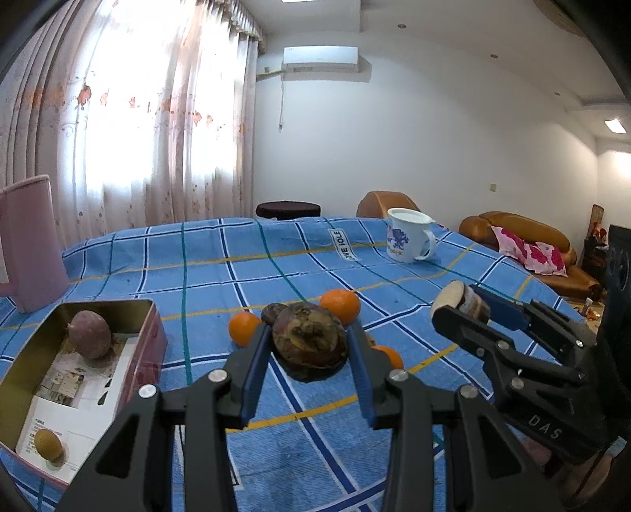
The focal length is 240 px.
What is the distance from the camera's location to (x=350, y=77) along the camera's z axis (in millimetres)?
1961

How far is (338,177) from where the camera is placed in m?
2.420

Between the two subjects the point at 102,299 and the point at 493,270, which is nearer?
the point at 102,299

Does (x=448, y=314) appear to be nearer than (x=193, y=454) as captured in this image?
No

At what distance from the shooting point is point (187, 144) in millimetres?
1321

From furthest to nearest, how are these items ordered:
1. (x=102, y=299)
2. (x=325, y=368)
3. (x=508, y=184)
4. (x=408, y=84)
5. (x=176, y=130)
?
1. (x=508, y=184)
2. (x=408, y=84)
3. (x=176, y=130)
4. (x=102, y=299)
5. (x=325, y=368)

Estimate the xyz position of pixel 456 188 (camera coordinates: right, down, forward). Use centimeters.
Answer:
(167.7, -92.4, 224.8)

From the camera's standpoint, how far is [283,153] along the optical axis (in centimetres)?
239.3

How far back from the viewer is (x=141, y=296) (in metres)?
0.286

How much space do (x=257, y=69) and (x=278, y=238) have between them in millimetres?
2708

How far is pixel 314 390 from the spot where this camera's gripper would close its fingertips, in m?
0.082

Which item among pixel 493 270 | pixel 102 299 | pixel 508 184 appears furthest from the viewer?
pixel 508 184

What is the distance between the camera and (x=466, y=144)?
2.034m

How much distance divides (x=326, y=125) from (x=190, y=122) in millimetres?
1468

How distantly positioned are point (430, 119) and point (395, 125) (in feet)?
1.447

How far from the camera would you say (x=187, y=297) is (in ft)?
0.973

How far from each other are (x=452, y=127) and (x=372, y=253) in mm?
2612

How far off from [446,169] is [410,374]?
9.305 feet

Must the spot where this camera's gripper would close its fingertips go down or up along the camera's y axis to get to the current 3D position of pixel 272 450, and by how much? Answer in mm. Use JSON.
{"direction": "down", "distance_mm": 85}

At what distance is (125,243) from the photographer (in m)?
0.362

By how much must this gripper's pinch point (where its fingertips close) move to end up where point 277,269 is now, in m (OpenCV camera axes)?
(-0.051, -0.035, 0.266)

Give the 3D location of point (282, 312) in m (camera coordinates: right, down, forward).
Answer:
(-0.013, 0.023, 0.123)

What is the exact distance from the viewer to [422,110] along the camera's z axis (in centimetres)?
199.0

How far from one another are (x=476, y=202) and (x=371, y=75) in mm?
1887

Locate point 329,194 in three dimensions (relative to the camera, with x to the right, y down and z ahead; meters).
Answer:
(0.221, -0.804, 2.499)

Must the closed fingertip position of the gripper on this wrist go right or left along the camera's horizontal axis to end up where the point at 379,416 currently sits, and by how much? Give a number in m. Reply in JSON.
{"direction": "right", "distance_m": 0.022}

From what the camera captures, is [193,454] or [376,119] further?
[376,119]
